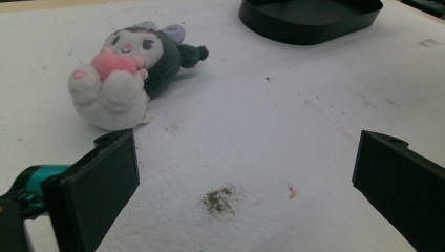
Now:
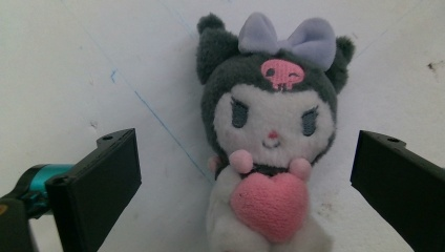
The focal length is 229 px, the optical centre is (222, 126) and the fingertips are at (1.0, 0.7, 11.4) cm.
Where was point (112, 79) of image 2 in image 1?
[69, 53]
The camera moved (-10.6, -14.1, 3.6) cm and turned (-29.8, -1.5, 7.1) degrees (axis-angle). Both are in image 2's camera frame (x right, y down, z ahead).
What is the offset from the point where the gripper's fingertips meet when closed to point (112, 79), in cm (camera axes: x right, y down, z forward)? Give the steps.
In image 1: (69, 53)
Lens distortion: small
With the camera's turn undone = (69, 53) rotated by (29.8, 1.5, -7.1) degrees = (5, -87)
Parallax in y = -87 - 79 = -166 px
Pixels from centre = -87 - 126 = -213 px
Depth = (focal length * move down - pixels from centre * move ahead) / parallax = (229 * (-14.1) - (-213) * 3.6) / (-166) = (-3228.9 - (-766.8)) / (-166) = -2462.1 / (-166) = 14.8 cm
Right of the camera = (x - centre x) * depth / focal length = (112 - 222) * 14.8 / 229 = -7.1 cm
Down from the camera = (y - centre y) * depth / focal length = (79 - 126) * 14.8 / 229 = -3.0 cm
Offset = (right, down, depth) - fingertips = (-7.1, -3.0, 14.8) - (1.0, 0.7, 11.4) = (-8.1, -3.7, 3.4) cm
If I closed now, would that point be between the fingertips? no
